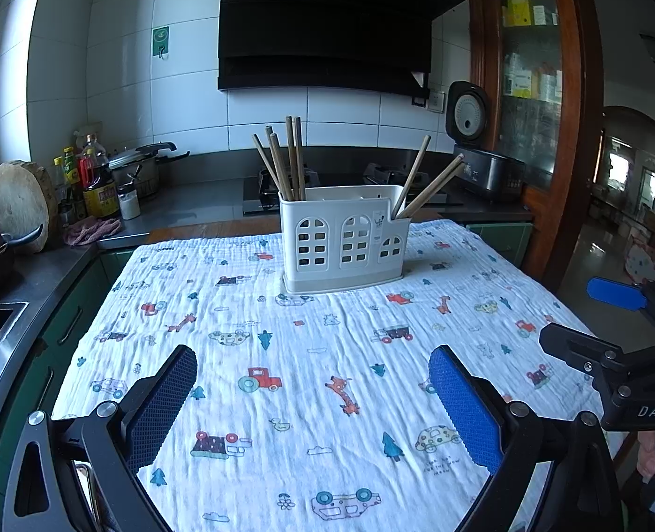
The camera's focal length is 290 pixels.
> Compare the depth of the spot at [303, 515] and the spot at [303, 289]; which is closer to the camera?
The spot at [303, 515].
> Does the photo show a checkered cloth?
No.
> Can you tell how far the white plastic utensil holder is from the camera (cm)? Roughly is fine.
Around 40 centimetres.
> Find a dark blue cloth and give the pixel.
No dark blue cloth in view.
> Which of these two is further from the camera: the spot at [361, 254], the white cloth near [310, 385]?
The spot at [361, 254].
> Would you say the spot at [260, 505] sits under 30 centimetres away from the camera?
Yes.
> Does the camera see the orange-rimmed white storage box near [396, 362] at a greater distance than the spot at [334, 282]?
Not in frame.
